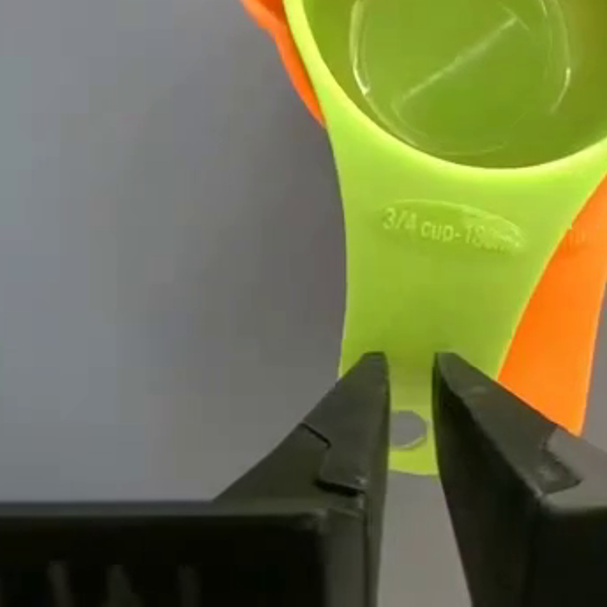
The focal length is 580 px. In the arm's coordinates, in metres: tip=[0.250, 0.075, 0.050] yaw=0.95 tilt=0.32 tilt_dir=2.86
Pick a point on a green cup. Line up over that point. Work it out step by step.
Green cup: pixel (498, 76)
Where the gripper would land: (425, 342)
Error right in the picture ≈ 0.015 m
Error up in the picture ≈ 0.063 m
Picture right, in the arm's axes = (cos(yaw), sin(yaw)) = (cos(0.95), sin(0.95)) = (0.582, 0.813)
Picture up, in the arm's axes = (-sin(yaw), cos(yaw)) = (-0.813, 0.582)
Move = error right * picture right + error up * picture up = 0.015 * (0.582, 0.813) + 0.063 * (-0.813, 0.582) = (-0.042, 0.049) m
Target = tip + move = (0.250, 0.075) + (-0.042, 0.049) = (0.208, 0.124) m
Length of the move = sqrt((-0.042)^2 + 0.049^2) = 0.065 m
Lined up already (within 0.02 m)? 0.065 >= 0.02, so no
